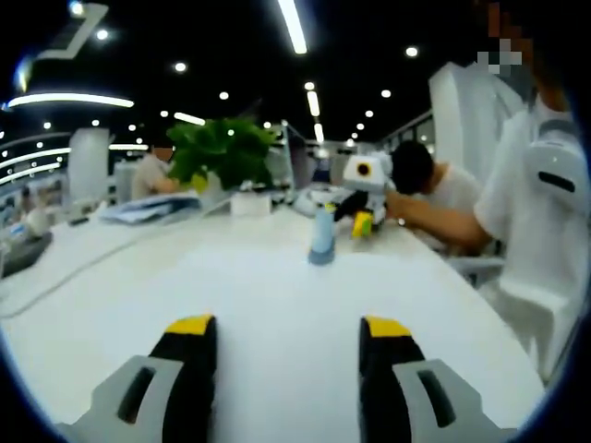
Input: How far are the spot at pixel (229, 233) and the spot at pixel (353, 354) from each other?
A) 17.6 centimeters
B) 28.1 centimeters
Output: B)
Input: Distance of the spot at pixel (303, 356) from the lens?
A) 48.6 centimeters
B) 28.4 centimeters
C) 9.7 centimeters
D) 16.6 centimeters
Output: C)
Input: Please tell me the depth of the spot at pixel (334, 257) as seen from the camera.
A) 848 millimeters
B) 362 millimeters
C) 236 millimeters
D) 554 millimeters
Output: C)
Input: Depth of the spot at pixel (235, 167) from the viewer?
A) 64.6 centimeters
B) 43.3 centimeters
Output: B)
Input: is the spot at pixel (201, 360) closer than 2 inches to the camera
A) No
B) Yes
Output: A)
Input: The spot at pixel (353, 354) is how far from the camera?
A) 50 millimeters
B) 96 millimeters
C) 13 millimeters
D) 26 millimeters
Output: B)
